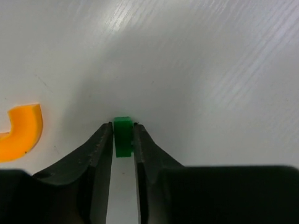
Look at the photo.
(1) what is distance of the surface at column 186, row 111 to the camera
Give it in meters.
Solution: 0.145 m
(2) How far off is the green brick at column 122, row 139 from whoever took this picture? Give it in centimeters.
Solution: 14.2 cm
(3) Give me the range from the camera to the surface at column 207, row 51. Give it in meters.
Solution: 0.135 m
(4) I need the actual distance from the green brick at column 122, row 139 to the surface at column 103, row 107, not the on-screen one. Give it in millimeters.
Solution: 21 mm
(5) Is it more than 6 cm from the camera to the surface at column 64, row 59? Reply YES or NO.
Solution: YES
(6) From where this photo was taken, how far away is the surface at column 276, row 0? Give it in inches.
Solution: 5.1 in
